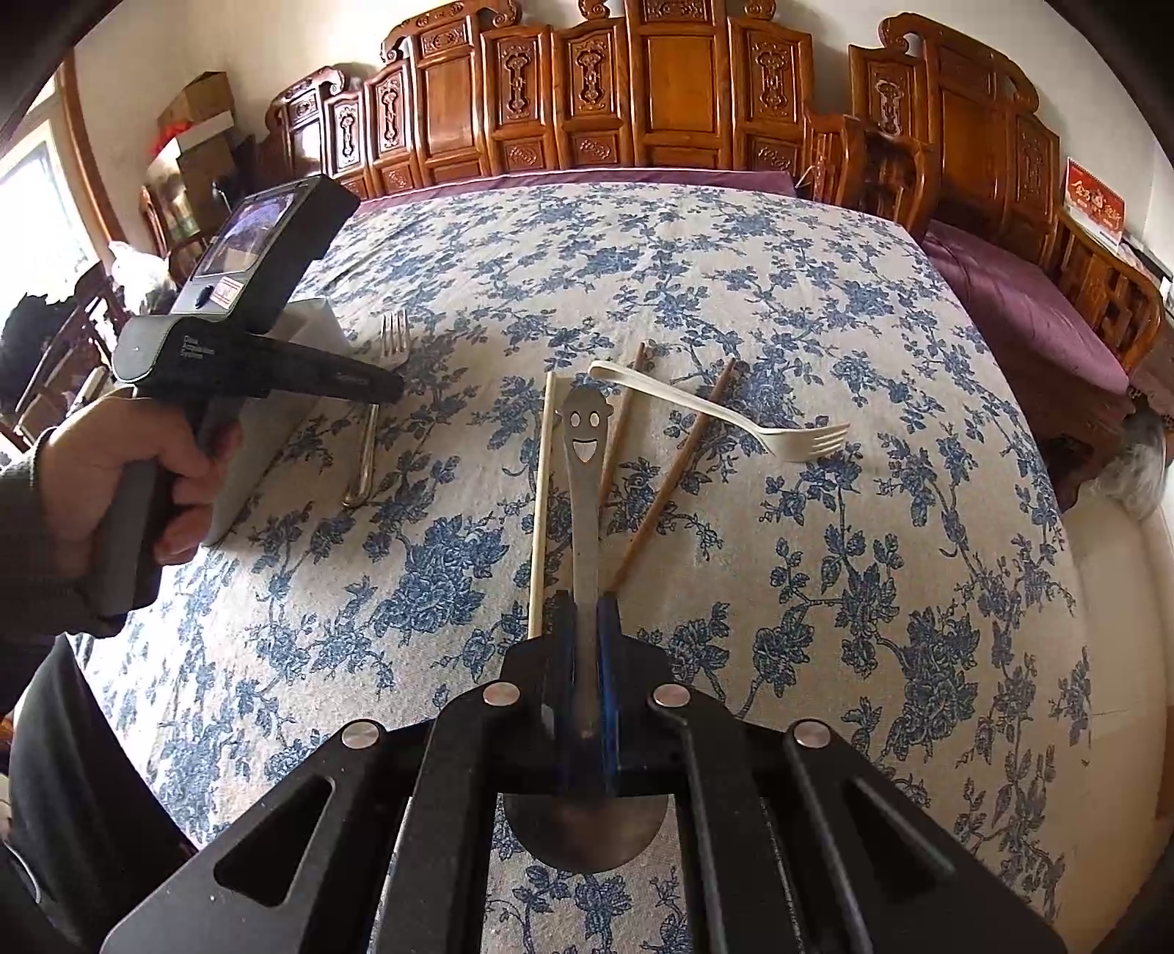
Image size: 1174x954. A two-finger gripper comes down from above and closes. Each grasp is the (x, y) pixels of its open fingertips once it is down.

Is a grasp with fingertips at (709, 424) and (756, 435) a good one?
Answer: No

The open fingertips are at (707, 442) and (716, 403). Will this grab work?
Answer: Yes

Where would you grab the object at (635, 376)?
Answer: [[697, 458], [723, 390]]

